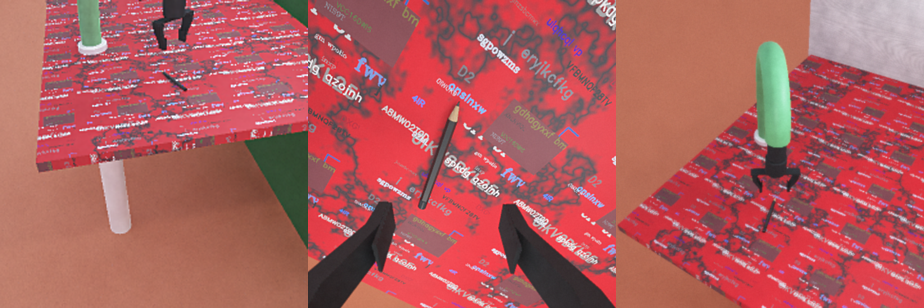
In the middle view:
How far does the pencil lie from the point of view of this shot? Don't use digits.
Twenty-one centimetres
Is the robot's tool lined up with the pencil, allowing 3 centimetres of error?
Yes
